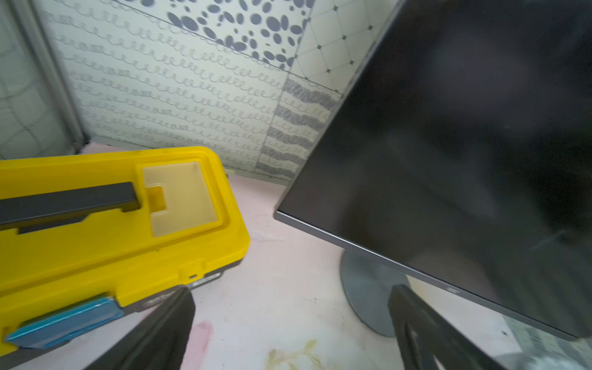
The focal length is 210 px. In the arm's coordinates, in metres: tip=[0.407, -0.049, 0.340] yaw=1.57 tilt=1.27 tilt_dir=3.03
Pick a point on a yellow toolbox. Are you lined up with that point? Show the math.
Yellow toolbox: at (96, 224)
Spot straight below the gripper: (218, 369)
Offset right in the picture ≈ -0.160 m
Offset up in the picture ≈ 0.087 m
Picture right, in the arm's axes = (cos(yaw), sin(yaw)) = (cos(1.57), sin(1.57)) = (0.001, 1.000)
Picture up, in the arm's axes = (-sin(yaw), cos(yaw)) = (-1.000, 0.001)
Move = offset right × picture right + offset up × picture up = -0.160 × (0.001, 1.000) + 0.087 × (-1.000, 0.001) = (-0.087, -0.160) m
Target = tip + move = (0.407, -0.049) + (-0.087, -0.160) = (0.320, -0.209) m
Distance to move = √((-0.087)² + (-0.160)²) = 0.182 m
Lined up (within 0.02 m)? 0.182 ≥ 0.02, so no
